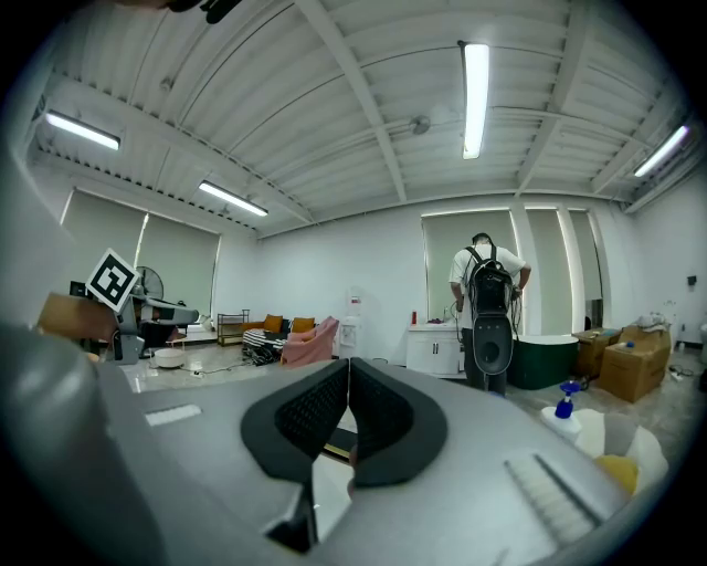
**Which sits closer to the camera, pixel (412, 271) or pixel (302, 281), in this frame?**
pixel (412, 271)

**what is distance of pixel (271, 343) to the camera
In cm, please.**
264 cm

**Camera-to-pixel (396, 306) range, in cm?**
254 cm

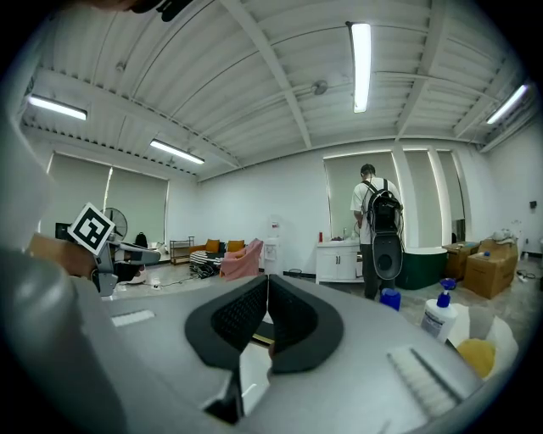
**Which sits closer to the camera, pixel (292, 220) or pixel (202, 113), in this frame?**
pixel (202, 113)

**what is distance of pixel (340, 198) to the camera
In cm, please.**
236 cm

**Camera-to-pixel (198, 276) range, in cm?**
238 cm

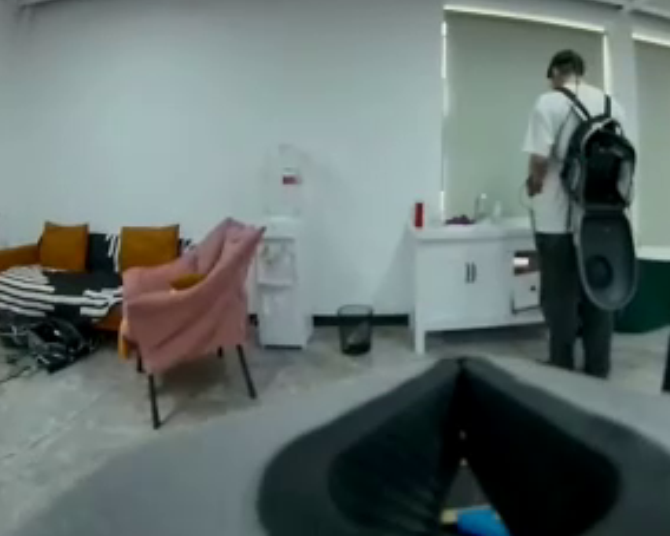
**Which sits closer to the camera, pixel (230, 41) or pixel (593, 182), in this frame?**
pixel (593, 182)

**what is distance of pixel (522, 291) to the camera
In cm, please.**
211 cm

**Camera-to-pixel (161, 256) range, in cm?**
267 cm

